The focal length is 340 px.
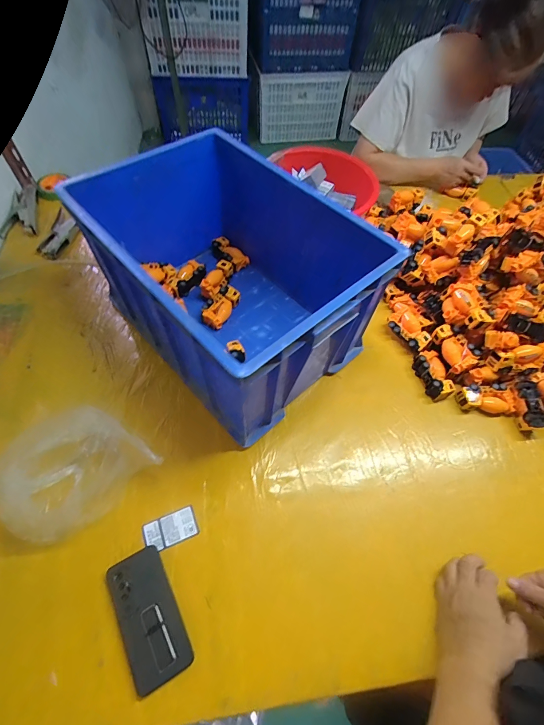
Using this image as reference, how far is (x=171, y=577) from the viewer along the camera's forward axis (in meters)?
0.521

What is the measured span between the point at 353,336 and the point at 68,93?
1.752 m

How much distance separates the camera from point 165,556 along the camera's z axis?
1.764 feet

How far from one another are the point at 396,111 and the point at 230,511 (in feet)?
3.879

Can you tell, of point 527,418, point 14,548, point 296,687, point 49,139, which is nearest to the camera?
point 296,687

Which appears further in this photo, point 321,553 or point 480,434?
point 480,434

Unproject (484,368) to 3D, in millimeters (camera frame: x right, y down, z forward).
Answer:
(430, 13, 697)

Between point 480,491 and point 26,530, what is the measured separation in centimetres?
73.8

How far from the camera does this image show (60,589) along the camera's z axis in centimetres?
50.6

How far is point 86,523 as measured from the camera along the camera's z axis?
54.8 centimetres

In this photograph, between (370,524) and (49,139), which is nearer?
(370,524)

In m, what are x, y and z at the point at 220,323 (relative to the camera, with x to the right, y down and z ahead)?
(-0.115, -0.086, 0.764)

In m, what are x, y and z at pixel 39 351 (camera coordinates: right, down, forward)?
(-0.493, -0.023, 0.729)

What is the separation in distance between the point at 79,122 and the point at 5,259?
3.951 ft

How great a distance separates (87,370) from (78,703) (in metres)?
0.526

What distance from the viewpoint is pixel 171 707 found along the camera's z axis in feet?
1.452

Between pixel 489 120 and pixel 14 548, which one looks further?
pixel 489 120

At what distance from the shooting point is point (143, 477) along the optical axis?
23.01 inches

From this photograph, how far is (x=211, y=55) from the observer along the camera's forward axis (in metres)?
2.216

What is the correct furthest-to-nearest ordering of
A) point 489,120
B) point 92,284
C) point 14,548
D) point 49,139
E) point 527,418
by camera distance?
point 49,139 → point 489,120 → point 92,284 → point 527,418 → point 14,548

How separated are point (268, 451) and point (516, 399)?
1.652 ft

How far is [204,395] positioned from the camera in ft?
2.121

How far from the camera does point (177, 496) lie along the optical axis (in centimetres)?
58.4
